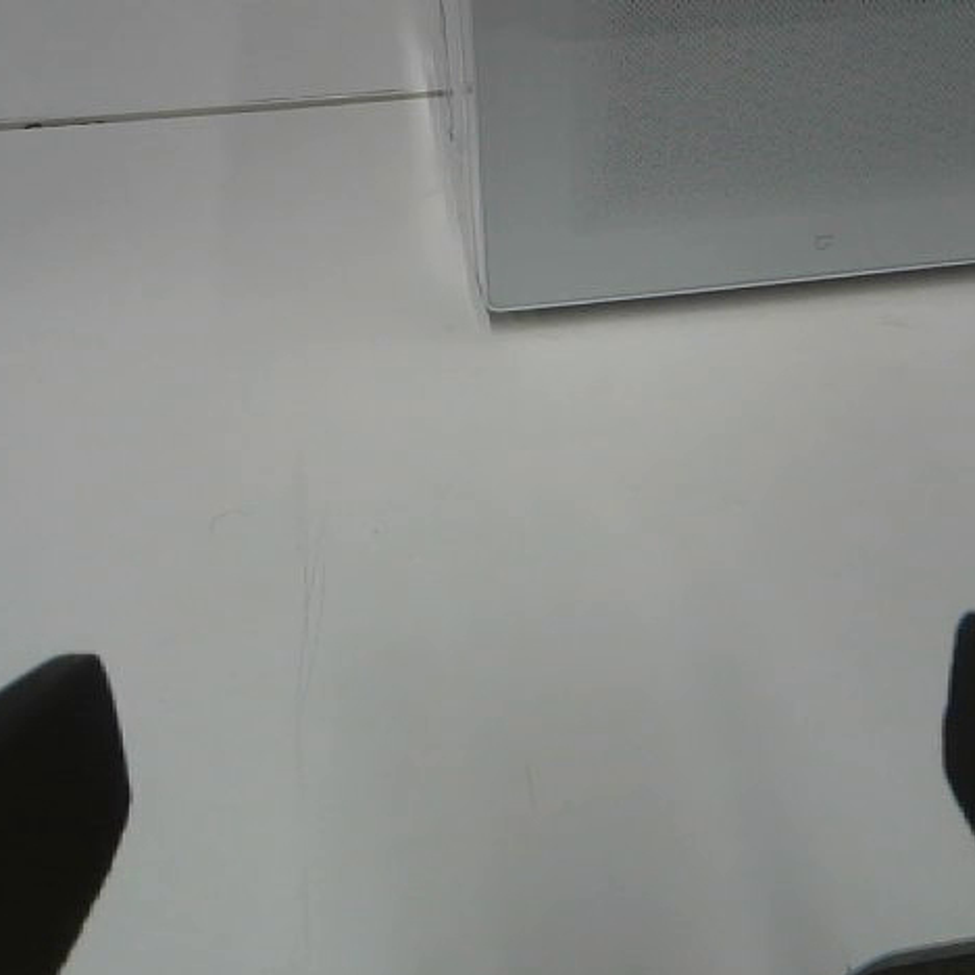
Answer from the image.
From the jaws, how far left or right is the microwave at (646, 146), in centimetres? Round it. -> right by 5
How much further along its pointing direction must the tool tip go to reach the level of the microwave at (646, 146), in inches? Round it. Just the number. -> 15
